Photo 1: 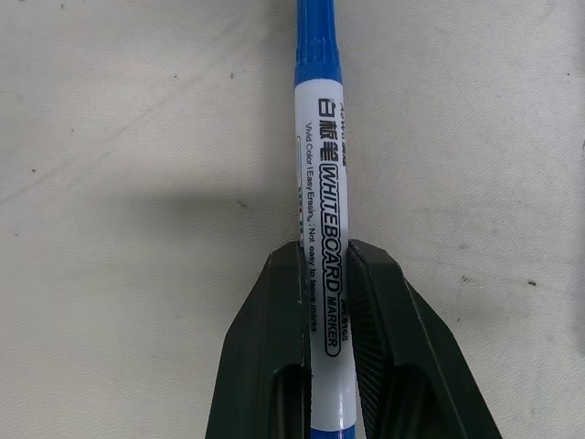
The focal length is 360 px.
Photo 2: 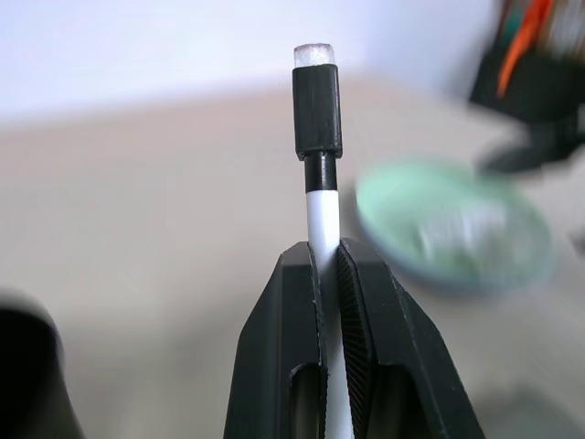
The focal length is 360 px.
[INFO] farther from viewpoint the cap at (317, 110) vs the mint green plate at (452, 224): the mint green plate
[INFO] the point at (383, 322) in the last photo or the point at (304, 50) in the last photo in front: the point at (383, 322) in the last photo
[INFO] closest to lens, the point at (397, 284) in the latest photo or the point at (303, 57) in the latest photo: the point at (397, 284) in the latest photo
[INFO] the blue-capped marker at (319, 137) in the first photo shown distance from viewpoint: 3.6 in
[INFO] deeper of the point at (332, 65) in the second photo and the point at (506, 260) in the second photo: the point at (506, 260) in the second photo
